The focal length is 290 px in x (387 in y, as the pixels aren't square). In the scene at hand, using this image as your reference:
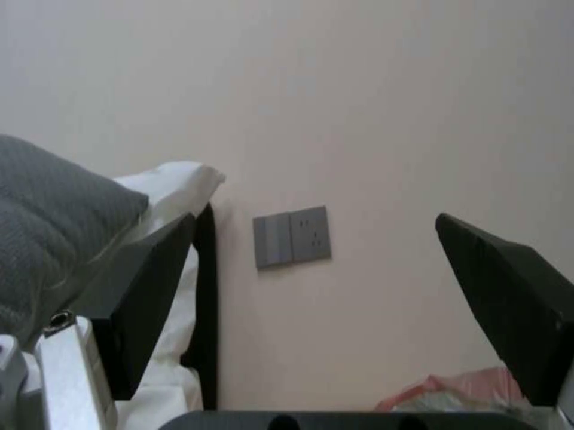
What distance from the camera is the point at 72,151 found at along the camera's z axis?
791 mm

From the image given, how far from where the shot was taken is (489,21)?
71.6 cm

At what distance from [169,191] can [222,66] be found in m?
0.336

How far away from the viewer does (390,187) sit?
673 mm

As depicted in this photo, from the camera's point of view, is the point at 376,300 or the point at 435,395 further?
the point at 376,300

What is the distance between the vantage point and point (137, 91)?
31.45 inches

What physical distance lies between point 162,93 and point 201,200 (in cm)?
30.1

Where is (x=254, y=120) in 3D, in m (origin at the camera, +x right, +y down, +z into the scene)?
(-0.082, -0.177, 0.744)

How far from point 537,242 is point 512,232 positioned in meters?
0.048

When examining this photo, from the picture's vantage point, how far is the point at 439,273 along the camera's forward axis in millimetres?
622

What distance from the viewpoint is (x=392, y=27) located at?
744mm

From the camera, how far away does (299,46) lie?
76.6 cm

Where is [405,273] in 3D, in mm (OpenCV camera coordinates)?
(256, 97, 631)

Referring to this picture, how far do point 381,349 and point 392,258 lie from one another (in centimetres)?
14.6

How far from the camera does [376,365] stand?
1.972 ft

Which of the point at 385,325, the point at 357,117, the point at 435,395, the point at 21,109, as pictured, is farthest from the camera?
the point at 21,109

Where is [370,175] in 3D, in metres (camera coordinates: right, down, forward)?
(0.195, -0.067, 0.685)

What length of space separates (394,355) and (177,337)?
42.6cm

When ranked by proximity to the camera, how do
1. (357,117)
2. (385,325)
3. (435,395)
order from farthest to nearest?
(357,117)
(385,325)
(435,395)

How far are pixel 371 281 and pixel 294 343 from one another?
0.195 metres

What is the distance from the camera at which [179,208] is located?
0.596m

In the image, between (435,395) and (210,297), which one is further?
(210,297)

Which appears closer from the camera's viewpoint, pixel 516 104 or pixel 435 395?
pixel 435 395
